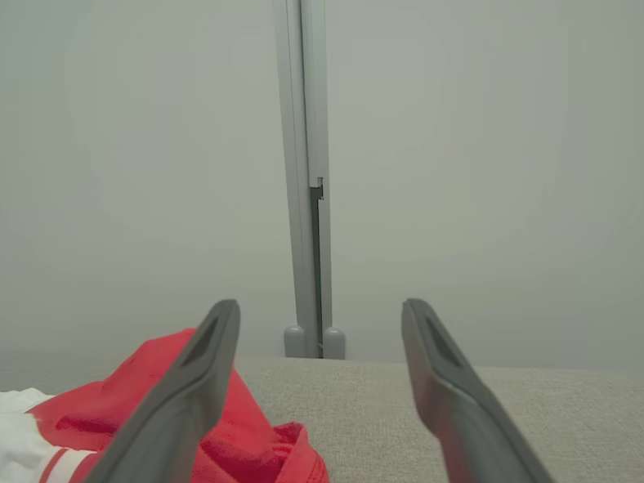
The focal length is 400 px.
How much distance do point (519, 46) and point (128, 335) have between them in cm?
80.0

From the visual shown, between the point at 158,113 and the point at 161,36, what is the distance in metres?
0.11

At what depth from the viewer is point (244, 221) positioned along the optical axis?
672 mm

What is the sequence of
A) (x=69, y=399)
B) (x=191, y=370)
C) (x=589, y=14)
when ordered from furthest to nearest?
(x=589, y=14) → (x=69, y=399) → (x=191, y=370)

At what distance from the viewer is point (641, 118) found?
0.56 meters

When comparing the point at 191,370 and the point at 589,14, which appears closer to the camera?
the point at 191,370

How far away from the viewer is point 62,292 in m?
0.76

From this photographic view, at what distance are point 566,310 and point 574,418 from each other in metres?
0.40

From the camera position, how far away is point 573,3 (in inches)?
21.06

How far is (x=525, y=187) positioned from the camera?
600 millimetres

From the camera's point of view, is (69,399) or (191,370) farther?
(69,399)

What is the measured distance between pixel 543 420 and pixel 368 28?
51.8 cm

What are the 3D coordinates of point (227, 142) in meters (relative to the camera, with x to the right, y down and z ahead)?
(-0.148, -0.152, 0.641)

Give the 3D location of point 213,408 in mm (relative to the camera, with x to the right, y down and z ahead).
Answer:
(-22, 34, 80)

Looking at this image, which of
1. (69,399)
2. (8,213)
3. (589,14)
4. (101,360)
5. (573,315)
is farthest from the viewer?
(8,213)

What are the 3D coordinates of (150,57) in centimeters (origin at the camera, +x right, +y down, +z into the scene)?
(-25.7, -27.4, 62.1)

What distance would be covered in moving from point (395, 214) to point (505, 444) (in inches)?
23.00

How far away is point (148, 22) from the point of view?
0.61m

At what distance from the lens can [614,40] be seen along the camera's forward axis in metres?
0.54

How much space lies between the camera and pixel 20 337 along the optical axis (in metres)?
0.80

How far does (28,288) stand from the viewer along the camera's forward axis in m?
0.77

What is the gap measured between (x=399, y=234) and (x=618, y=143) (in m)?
0.32

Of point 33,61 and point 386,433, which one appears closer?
point 386,433
